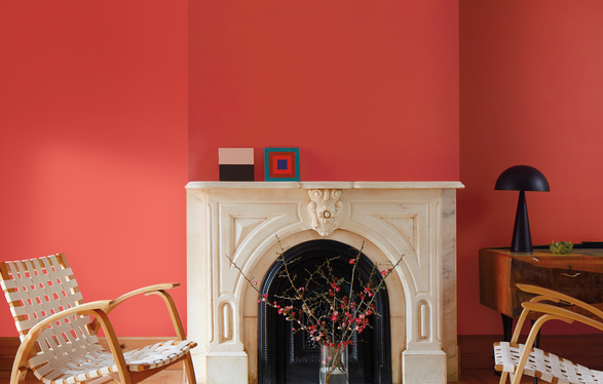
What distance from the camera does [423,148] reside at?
358cm

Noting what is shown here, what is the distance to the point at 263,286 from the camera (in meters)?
3.61

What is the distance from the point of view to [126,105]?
416cm

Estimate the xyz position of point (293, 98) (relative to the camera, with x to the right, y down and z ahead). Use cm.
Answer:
(-5, -60, 359)

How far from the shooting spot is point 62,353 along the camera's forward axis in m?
2.97

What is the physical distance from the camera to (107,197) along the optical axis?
4.18 metres

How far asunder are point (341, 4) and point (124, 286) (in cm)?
249

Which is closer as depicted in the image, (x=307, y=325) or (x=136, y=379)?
(x=136, y=379)

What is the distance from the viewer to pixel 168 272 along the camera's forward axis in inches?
165

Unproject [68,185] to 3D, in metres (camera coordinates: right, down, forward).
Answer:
(-1.66, -0.05, 4.19)

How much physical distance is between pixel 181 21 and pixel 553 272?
3.05 m

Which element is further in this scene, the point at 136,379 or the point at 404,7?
the point at 404,7

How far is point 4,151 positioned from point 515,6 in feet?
12.5

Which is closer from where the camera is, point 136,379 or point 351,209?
point 136,379

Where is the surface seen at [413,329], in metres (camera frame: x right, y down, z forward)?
(0.71, 0.86, 3.56)

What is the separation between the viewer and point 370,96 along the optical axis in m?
3.58

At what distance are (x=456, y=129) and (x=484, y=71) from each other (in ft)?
2.31

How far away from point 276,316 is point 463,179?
164 cm

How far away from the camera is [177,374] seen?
3.91 m

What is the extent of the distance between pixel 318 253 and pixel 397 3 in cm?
167

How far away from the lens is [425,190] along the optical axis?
11.7 feet
